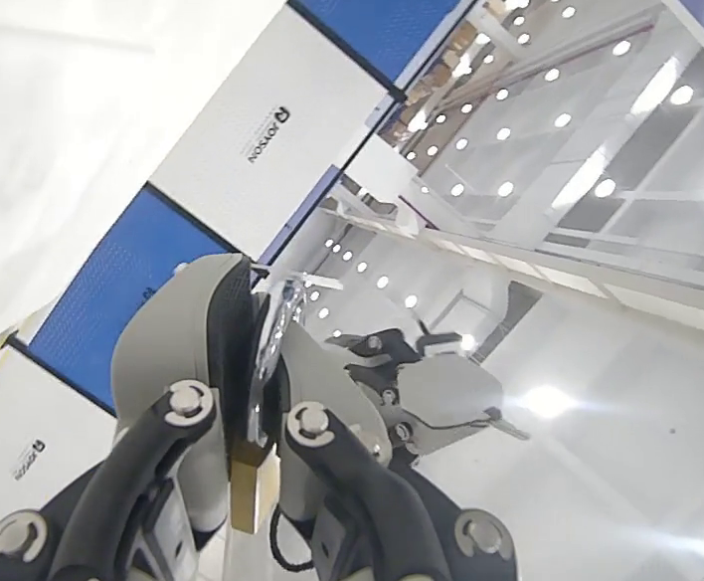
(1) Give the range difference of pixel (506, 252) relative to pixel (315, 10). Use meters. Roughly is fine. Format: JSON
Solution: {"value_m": 6.8}
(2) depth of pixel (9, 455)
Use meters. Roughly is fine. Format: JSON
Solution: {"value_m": 3.2}
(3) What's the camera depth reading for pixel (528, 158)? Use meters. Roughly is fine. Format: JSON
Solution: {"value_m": 10.3}
